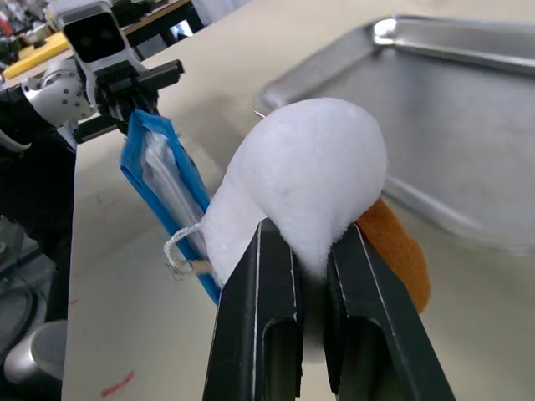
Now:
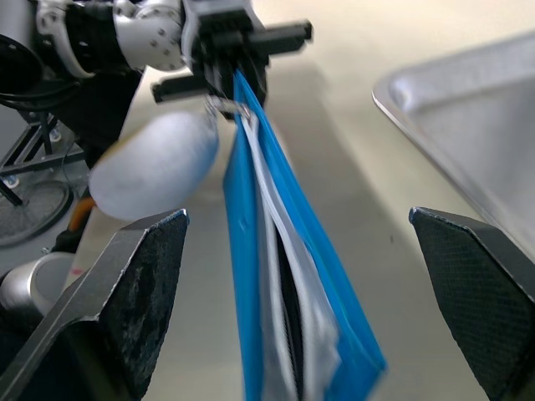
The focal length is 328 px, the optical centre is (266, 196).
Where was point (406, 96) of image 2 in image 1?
[277, 100]
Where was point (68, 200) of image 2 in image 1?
[34, 301]
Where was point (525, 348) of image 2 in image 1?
on the gripper
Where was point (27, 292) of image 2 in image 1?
[31, 361]
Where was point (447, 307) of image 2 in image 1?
on the gripper
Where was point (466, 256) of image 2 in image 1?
on the gripper
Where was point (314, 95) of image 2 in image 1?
[216, 121]
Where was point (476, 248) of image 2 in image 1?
on the gripper
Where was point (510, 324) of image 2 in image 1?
on the gripper
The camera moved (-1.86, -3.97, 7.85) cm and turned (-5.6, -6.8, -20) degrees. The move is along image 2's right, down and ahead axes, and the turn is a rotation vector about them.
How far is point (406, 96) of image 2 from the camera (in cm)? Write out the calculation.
In image 1: (277, 100)
Lens distortion: small
Without the rotation = (277, 100) rotated by (5.6, 6.8, 20) degrees = (356, 80)
Shift in x = 356 - 406 = -50 px
Pixels from centre = 356 - 266 = 90 px
Depth = (focal length * move right - pixels from centre * move ahead) / shift = (328 * (-1.86) - 90 * 7.85) / (-50) = (-610.08 - 706.5) / (-50) = -1316.58 / (-50) = 26.3 cm
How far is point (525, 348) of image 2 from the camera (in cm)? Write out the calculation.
In image 1: it moves with the camera, so can't triangulate
Depth by eye ≈ 5.7 cm
